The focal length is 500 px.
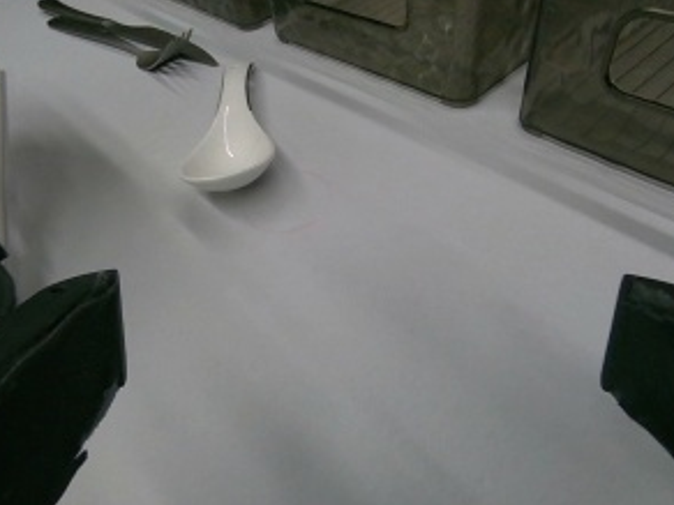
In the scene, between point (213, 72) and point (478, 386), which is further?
point (213, 72)

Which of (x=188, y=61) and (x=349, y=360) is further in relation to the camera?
(x=188, y=61)

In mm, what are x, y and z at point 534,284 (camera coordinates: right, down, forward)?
(67, 11, 176)

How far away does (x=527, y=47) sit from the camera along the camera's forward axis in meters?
0.259

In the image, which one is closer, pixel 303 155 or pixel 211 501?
pixel 211 501

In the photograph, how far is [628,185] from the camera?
0.660 ft

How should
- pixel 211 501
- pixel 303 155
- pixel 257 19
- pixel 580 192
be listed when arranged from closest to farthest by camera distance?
pixel 211 501 < pixel 580 192 < pixel 303 155 < pixel 257 19

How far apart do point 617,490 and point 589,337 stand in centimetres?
4.5

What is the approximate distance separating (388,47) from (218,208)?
12.1 cm

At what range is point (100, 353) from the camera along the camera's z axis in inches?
3.05

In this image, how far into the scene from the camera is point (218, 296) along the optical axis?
0.620 ft

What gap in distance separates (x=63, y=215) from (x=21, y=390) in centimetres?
19.9

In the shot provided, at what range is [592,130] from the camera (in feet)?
0.688

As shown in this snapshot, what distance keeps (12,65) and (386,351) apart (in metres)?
0.361

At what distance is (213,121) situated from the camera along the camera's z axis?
0.808 feet

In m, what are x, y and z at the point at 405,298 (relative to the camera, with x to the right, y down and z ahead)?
(0.024, 0.016, 0.178)

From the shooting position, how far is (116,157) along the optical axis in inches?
10.13

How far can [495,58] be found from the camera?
0.801ft

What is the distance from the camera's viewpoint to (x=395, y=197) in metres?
0.213

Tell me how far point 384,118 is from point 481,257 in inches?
3.87

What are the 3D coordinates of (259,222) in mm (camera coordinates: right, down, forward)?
(-33, -13, 213)

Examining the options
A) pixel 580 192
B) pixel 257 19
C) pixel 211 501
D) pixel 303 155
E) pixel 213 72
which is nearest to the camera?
pixel 211 501

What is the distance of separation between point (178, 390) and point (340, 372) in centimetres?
5.4
